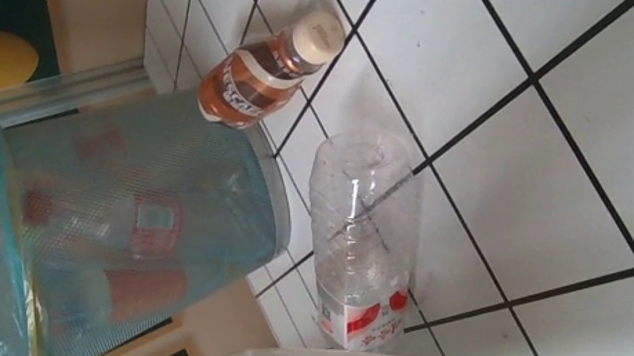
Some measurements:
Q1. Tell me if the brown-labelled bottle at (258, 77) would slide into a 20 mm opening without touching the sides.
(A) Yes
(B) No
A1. B

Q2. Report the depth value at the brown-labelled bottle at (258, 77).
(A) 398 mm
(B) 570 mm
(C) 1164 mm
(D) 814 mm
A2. A

